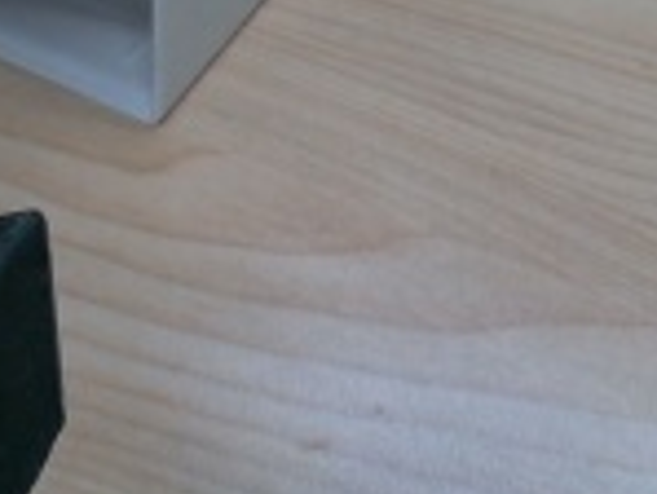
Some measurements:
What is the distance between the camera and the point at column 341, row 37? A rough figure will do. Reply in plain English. The camera is separated from the point at column 341, row 37 by 244 mm.
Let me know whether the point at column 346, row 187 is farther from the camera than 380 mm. No.
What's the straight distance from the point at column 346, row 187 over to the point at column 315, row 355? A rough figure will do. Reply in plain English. The vector from the point at column 346, row 187 to the point at column 315, row 355 has a length of 43 mm.
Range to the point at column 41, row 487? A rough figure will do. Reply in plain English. In this image, the depth of the point at column 41, row 487 is roughly 176 mm.
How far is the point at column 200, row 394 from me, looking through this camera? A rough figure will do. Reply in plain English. The photo places the point at column 200, row 394 at a depth of 187 mm.
